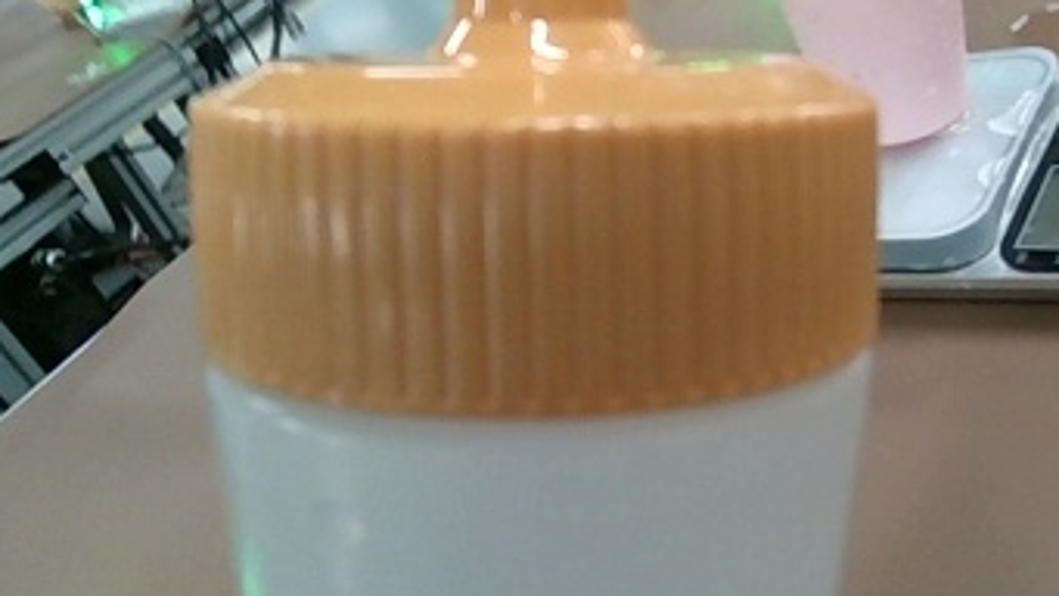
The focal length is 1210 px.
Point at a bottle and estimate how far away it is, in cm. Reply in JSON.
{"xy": [538, 284], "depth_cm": 7.1}
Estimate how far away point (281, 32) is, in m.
1.613
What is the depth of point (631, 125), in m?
0.071
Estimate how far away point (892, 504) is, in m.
0.389
